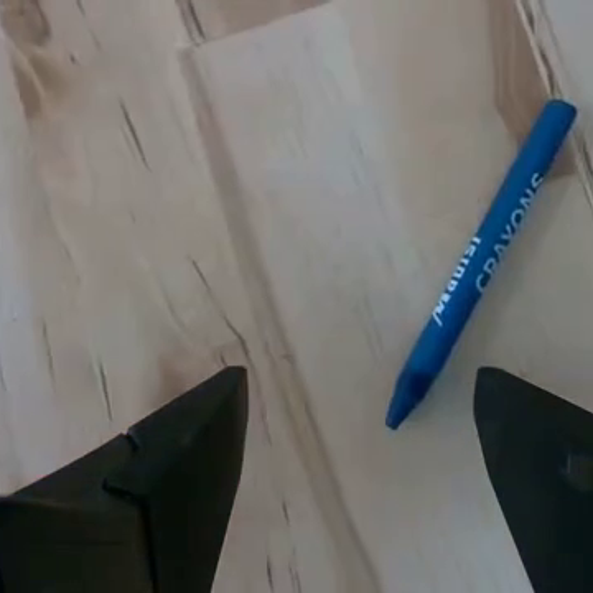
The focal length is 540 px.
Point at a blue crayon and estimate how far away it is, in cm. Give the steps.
Location: (486, 249)
Edges: (390, 427), (567, 102)
Size in pixels = sqrt((567 - 390)^2 + (427 - 102)^2) = 370 px
Physical size ≈ 8.8 cm
Depth = focal length * physical size / size in pixels = 540 * 8.8 / 370 = 12.8 cm
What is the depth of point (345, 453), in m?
0.131
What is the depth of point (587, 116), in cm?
13.2
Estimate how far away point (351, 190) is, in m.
0.135
